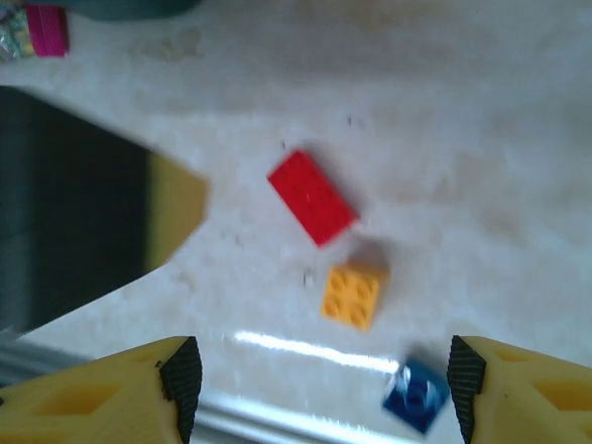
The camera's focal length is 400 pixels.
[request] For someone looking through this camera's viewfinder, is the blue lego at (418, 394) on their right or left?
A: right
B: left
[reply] A: right
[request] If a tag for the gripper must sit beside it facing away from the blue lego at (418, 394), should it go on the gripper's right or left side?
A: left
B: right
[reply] A: left
